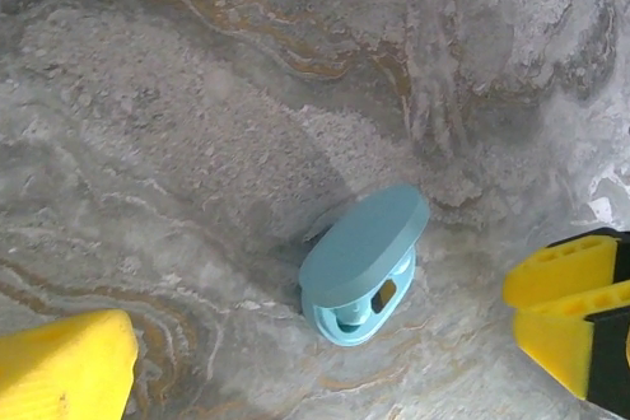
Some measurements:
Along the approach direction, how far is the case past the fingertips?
Approx. 2.7 inches.
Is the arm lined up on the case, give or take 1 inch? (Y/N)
N.
